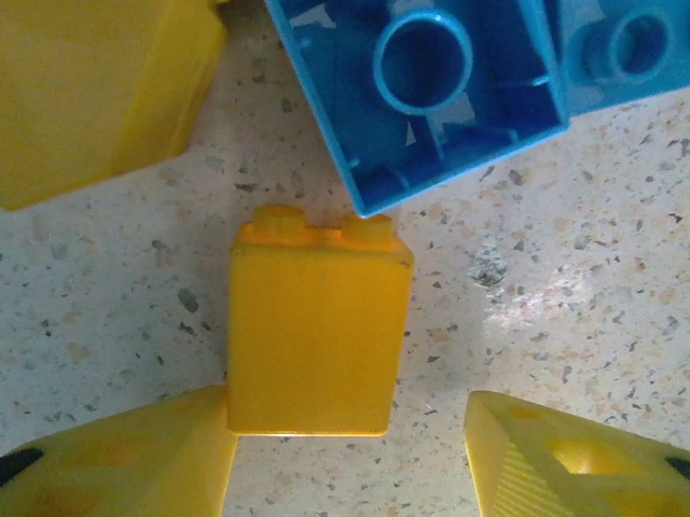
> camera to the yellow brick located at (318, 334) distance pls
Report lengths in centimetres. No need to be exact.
about 7 cm
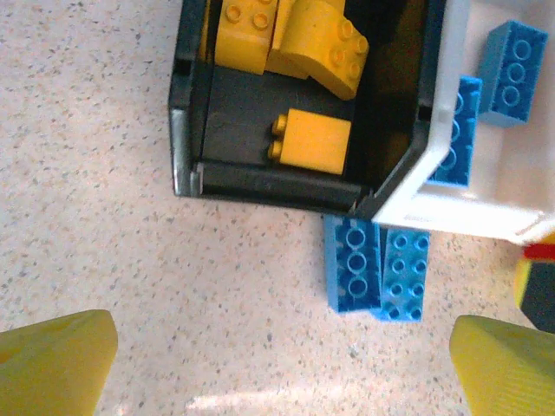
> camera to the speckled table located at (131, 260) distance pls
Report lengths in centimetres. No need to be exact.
about 22 cm
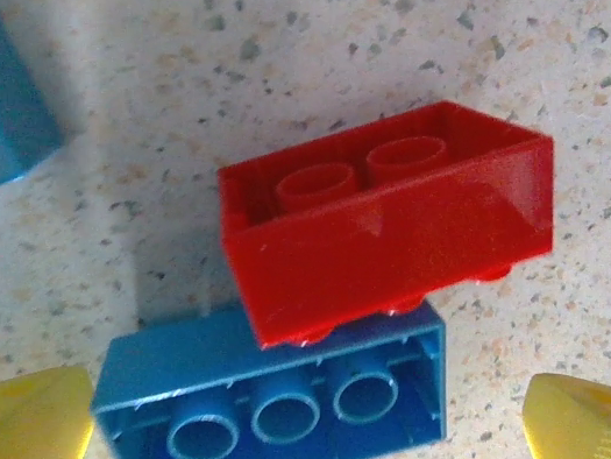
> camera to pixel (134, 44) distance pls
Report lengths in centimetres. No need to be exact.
about 8 cm
